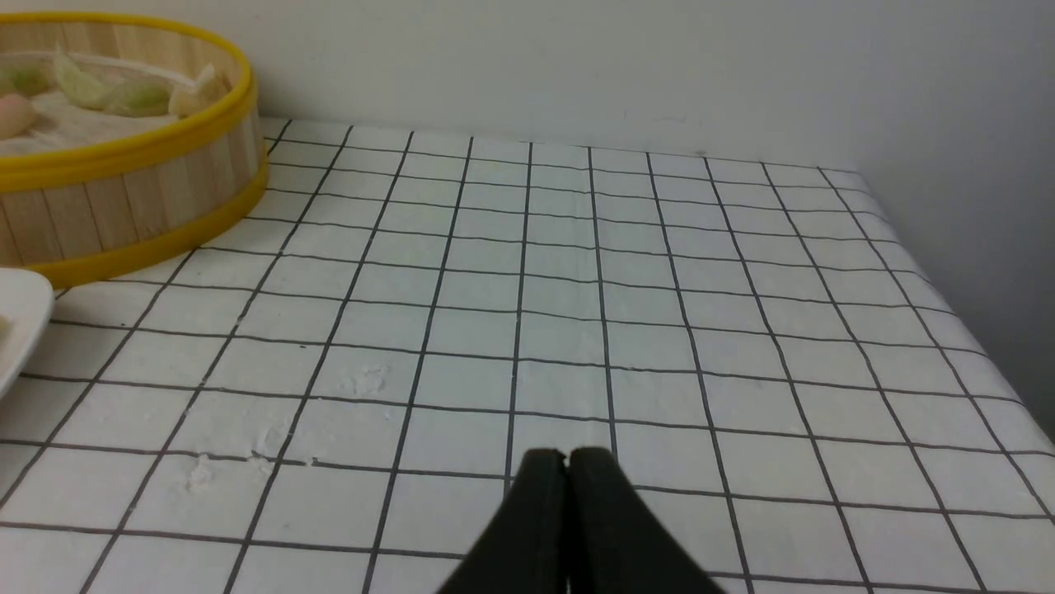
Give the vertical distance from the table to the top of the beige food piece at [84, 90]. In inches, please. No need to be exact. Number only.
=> 2
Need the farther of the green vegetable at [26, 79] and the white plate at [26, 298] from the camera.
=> green vegetable
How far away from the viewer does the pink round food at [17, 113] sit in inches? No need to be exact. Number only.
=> 19
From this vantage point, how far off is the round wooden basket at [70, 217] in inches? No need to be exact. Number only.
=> 15
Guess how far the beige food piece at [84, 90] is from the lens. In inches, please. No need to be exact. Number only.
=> 20
